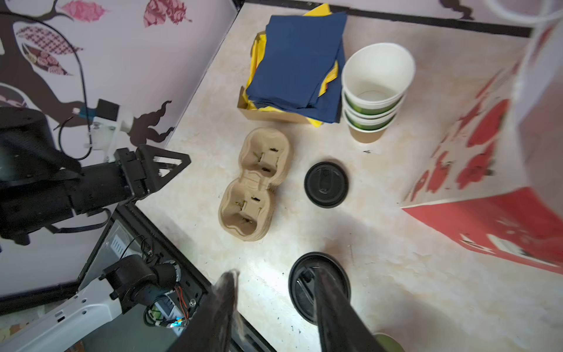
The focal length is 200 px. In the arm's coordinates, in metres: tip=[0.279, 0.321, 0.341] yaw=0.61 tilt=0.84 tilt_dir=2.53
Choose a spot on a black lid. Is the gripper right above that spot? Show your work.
Black lid: at (325, 177)
Spot straight below the gripper: (332, 245)
Error right in the picture ≈ 0.002 m
Error up in the picture ≈ 0.121 m
Picture right, in the arm's axes = (cos(yaw), sin(yaw)) = (cos(0.61), sin(0.61)) = (0.820, 0.573)
Picture up, in the arm's axes = (-sin(yaw), cos(yaw)) = (-0.573, 0.820)
Move = error right × picture right + error up × picture up = 0.002 × (0.820, 0.573) + 0.121 × (-0.573, 0.820) = (-0.068, 0.100) m
New position = tip + move = (0.279, 0.321) + (-0.068, 0.100) = (0.211, 0.421) m
Distance to move = √((-0.068)² + 0.100²) = 0.121 m
Lined up (within 0.02 m)? 0.121 ≥ 0.02, so no
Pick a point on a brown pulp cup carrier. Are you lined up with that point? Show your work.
Brown pulp cup carrier: at (247, 207)
Spot straight below the gripper: (332, 245)
Error right in the picture ≈ -0.169 m
Error up in the picture ≈ 0.074 m
Picture right, in the arm's axes = (cos(yaw), sin(yaw)) = (cos(0.61), sin(0.61)) = (0.820, 0.573)
Picture up, in the arm's axes = (-sin(yaw), cos(yaw)) = (-0.573, 0.820)
Move = error right × picture right + error up × picture up = -0.169 × (0.820, 0.573) + 0.074 × (-0.573, 0.820) = (-0.181, -0.036) m
New position = tip + move = (0.279, 0.321) + (-0.181, -0.036) = (0.098, 0.285) m
Distance to move = √((-0.181)² + (-0.036)²) = 0.185 m
Lined up (within 0.02 m)? 0.185 ≥ 0.02, so no
